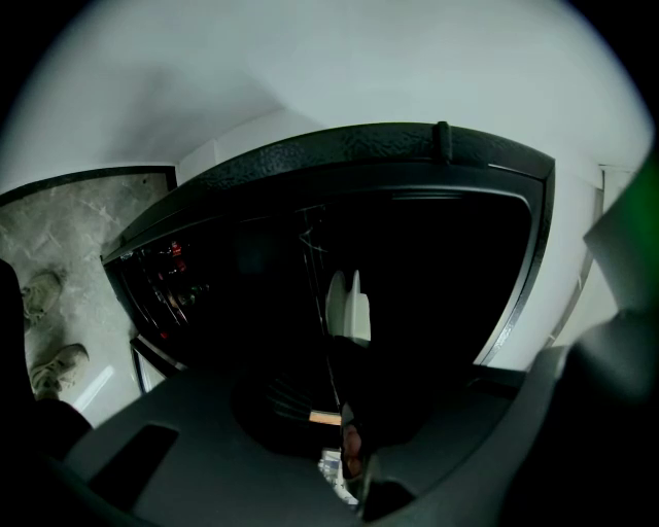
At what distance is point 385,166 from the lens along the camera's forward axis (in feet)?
0.25

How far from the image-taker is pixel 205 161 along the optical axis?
462 millimetres

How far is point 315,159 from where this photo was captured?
3.09 inches

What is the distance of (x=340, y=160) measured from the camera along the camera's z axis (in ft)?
0.26

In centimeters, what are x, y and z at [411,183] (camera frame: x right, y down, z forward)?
(4.7, -4.6, 7.7)

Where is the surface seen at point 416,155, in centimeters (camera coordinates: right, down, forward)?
(4.9, -6.1, 7.1)

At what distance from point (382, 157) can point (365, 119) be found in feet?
1.57

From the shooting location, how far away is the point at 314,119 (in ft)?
1.25

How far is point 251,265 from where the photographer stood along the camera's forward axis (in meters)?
0.45

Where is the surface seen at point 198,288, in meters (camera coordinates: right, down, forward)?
(-0.450, 0.088, 0.439)

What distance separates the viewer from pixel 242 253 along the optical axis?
1.487 feet

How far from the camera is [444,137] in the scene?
0.05 m

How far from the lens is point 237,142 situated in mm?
428

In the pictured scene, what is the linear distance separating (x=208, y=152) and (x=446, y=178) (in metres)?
0.77
